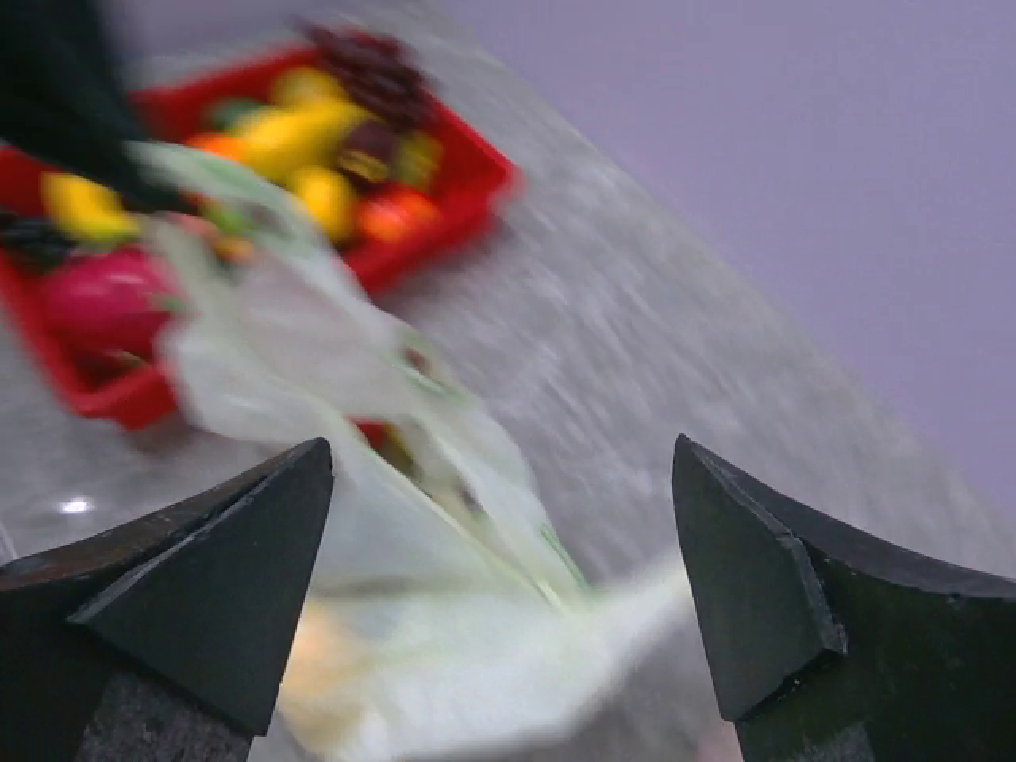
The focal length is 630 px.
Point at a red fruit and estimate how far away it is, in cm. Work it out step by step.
Pixel: (107, 305)
Opposite edges: (95, 256), (124, 362)
Size in the image = √((124 − 95)² + (362 − 256)²) = 110 px
True size ≈ 8.2 cm
Depth = focal length × true size / size in the image = 630 × 8.2 / 110 = 47.0 cm
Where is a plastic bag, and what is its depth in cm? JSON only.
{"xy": [456, 635], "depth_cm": 36.9}
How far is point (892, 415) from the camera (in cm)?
62.3
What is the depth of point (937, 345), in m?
0.57
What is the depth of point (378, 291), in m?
0.60
